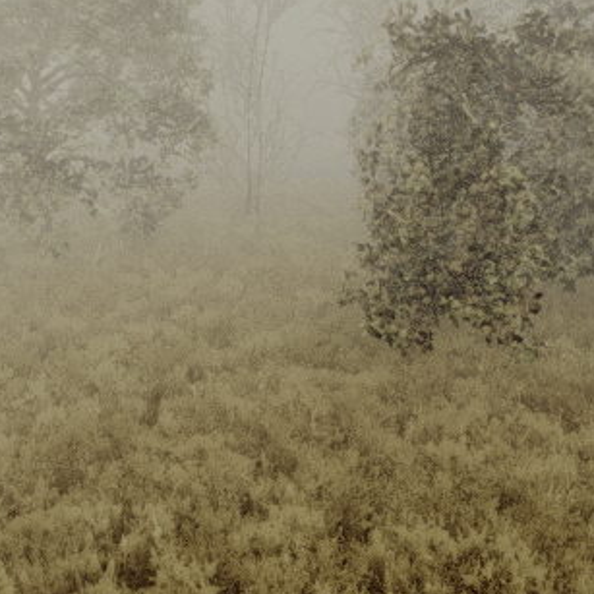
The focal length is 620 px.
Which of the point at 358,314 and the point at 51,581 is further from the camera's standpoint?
the point at 358,314

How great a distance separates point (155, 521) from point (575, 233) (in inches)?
376

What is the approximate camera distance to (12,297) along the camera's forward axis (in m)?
11.2

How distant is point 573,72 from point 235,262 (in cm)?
791

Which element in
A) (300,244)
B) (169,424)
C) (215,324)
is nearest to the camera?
(169,424)

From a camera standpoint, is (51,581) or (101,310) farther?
(101,310)

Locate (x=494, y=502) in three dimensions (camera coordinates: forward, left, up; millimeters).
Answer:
(6061, -1620, -1672)

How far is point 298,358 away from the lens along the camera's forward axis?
9.30 metres

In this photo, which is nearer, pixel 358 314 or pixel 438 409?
pixel 438 409

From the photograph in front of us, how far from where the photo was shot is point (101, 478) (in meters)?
6.18

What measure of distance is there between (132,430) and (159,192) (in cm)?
943

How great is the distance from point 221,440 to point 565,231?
8016 millimetres

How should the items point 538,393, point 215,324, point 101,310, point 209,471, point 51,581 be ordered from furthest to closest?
point 101,310, point 215,324, point 538,393, point 209,471, point 51,581

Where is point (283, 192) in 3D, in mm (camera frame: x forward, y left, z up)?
(24372, 620, 4206)

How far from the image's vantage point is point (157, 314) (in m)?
11.2

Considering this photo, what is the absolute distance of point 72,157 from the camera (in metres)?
14.6

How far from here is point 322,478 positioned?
6453 millimetres

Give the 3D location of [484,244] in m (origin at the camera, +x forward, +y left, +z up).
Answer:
(9.51, -2.65, 0.84)

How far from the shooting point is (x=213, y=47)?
18.3m

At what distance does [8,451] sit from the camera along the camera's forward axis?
21.4ft

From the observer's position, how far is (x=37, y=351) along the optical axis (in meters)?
9.08

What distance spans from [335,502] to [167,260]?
29.3 feet

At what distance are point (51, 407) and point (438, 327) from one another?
6.10 metres
